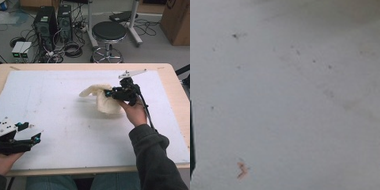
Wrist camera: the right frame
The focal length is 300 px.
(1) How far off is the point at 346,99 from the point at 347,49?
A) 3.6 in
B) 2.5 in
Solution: B
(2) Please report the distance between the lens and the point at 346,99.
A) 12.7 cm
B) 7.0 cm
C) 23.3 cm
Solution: C
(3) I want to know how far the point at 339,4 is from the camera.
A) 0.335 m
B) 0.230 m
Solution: A
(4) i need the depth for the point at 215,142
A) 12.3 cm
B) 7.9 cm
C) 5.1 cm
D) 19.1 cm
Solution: D
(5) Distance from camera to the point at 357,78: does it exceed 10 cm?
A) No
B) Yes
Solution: B
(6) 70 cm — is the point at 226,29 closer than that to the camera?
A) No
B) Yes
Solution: B
